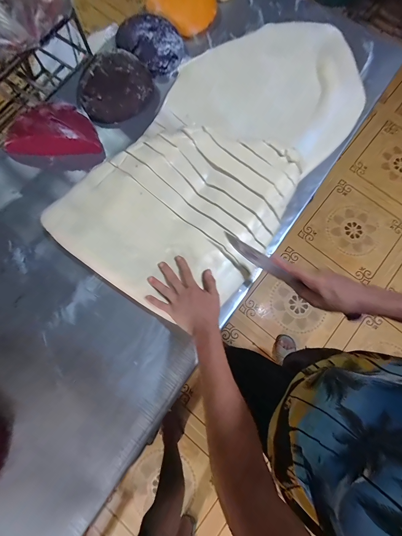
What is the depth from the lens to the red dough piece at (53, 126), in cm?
65.5
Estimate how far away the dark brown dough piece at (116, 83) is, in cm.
68.0
